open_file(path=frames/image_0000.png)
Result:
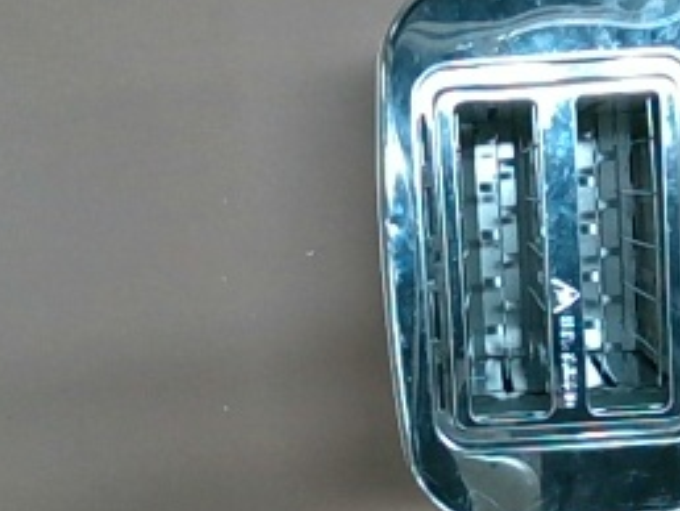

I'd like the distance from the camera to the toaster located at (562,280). approx. 43.6 cm
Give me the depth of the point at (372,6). approx. 61.2 cm
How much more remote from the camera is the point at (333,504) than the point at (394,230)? approx. 19.6 cm
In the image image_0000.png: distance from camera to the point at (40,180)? approx. 64.7 cm
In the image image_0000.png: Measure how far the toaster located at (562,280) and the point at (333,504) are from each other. approx. 26.7 cm
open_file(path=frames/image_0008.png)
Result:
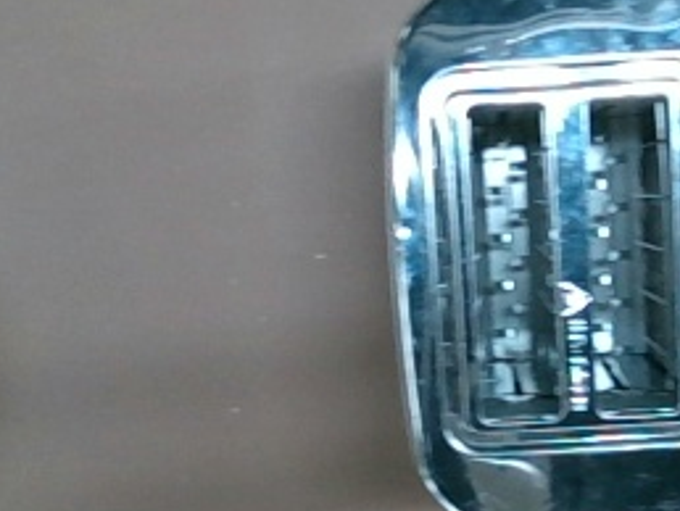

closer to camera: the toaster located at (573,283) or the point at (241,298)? the toaster located at (573,283)
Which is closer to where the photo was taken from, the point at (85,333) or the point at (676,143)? the point at (676,143)
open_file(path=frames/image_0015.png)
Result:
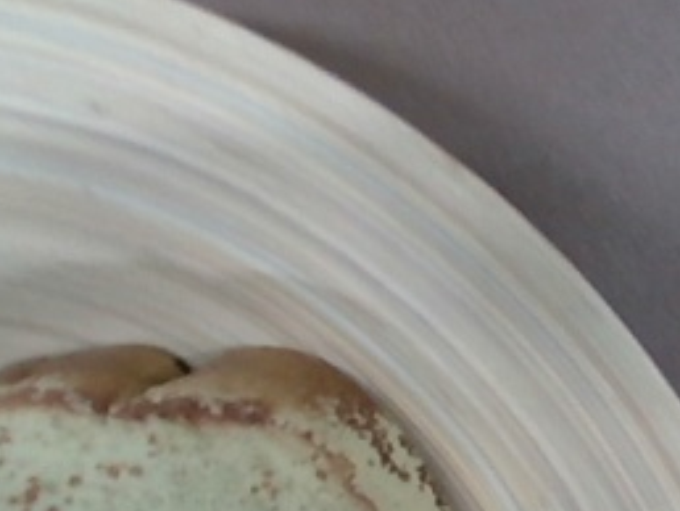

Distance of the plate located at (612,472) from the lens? approx. 13.7 cm
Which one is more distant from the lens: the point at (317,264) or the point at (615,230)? the point at (615,230)
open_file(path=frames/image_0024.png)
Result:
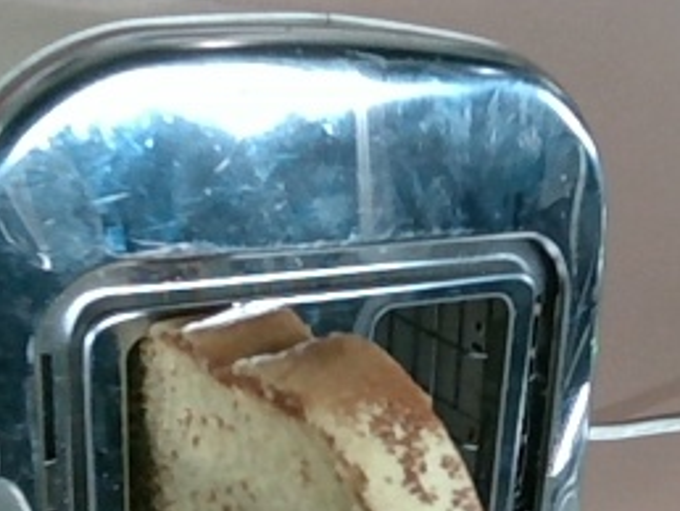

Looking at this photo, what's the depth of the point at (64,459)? approx. 17.9 cm
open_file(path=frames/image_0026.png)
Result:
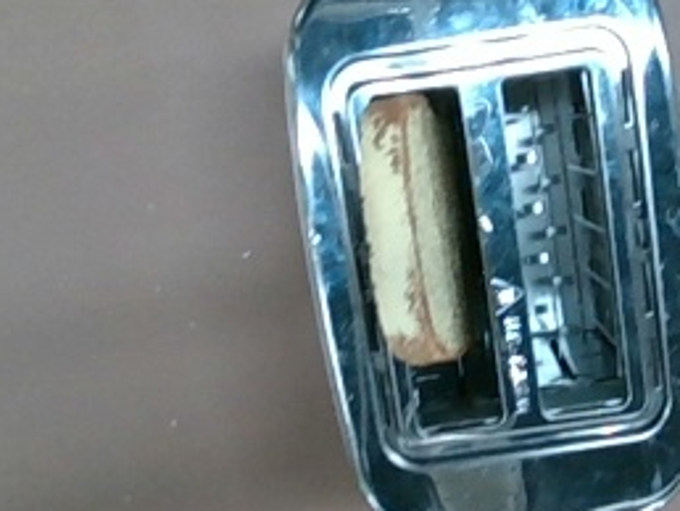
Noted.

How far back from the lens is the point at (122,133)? approx. 59.4 cm
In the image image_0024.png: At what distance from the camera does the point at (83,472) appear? approx. 18.1 cm
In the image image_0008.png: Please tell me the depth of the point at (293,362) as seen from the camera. approx. 63.5 cm
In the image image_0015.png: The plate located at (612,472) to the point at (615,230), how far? approx. 5.1 cm
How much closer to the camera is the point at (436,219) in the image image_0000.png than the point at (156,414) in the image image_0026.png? 17.4 cm
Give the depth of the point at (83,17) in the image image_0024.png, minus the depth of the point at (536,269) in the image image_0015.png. 5.7 cm
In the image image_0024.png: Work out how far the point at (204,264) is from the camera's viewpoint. approx. 18.4 cm
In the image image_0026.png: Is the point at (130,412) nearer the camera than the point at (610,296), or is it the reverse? the point at (610,296)
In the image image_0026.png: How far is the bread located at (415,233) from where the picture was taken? approx. 40.9 cm
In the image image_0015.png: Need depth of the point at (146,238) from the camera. approx. 16.0 cm
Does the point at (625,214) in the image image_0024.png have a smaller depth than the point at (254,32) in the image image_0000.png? yes
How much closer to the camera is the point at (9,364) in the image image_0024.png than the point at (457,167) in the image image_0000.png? 26.3 cm
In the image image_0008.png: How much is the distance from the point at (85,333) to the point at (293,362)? approx. 13.1 cm
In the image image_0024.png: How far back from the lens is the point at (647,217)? approx. 48.6 cm
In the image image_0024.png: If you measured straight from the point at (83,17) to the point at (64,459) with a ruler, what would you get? approx. 7.8 cm
